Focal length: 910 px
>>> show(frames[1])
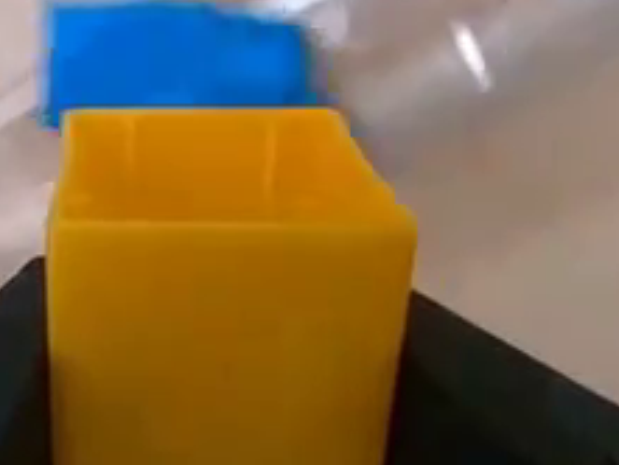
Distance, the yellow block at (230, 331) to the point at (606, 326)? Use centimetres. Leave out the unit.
17.0
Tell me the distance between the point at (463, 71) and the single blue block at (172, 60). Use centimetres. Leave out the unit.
7.1
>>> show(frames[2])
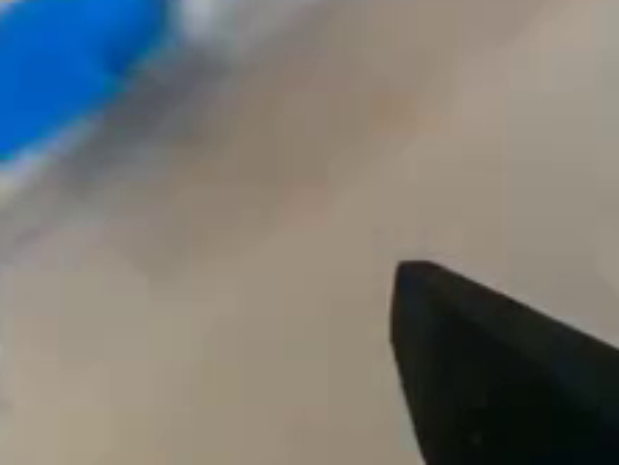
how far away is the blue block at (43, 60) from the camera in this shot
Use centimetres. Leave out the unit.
20.5
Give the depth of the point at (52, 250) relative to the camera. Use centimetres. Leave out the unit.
25.4
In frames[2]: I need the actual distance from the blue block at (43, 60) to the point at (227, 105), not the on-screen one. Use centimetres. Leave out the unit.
5.8
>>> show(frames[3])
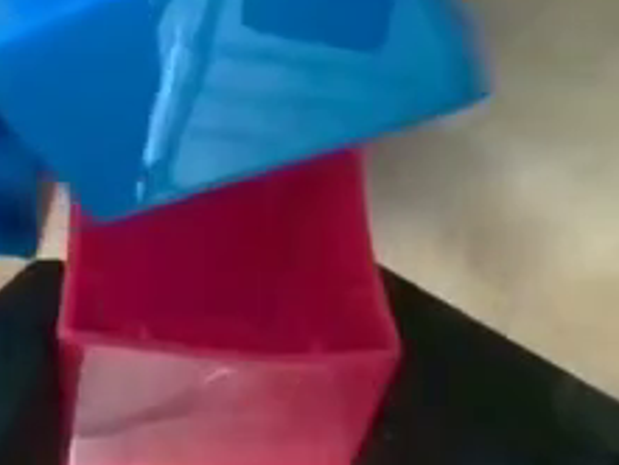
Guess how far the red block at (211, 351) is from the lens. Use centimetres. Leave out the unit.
8.5
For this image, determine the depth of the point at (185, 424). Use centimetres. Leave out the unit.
9.2
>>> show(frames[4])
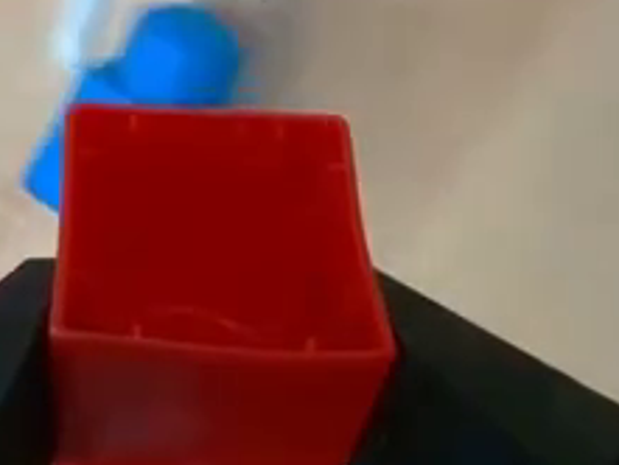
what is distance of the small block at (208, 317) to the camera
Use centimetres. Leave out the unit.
8.8
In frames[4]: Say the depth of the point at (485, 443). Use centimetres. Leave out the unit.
7.4
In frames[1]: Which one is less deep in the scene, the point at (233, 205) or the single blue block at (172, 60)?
point at (233, 205)
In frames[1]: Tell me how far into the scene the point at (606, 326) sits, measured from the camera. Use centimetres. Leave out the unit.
23.4
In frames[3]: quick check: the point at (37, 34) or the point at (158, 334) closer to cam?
point at (37, 34)
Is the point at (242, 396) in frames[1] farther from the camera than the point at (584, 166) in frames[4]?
No.
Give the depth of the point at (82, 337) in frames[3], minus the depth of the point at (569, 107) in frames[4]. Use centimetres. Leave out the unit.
-13.7
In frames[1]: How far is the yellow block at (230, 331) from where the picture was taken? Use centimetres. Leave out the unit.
8.2
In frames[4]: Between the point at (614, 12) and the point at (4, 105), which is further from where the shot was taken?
point at (4, 105)
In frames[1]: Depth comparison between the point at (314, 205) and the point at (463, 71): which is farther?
point at (463, 71)
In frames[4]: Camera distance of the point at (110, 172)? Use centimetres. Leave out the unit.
9.2
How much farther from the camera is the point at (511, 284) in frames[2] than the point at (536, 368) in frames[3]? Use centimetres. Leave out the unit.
17.8
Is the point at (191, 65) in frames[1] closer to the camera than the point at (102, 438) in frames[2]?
Yes.
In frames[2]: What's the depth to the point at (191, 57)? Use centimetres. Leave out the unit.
24.2
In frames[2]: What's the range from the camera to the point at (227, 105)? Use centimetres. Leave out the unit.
24.6
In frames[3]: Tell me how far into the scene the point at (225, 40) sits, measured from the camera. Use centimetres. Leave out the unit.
6.2
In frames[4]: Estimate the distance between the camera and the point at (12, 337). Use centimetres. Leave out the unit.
8.1
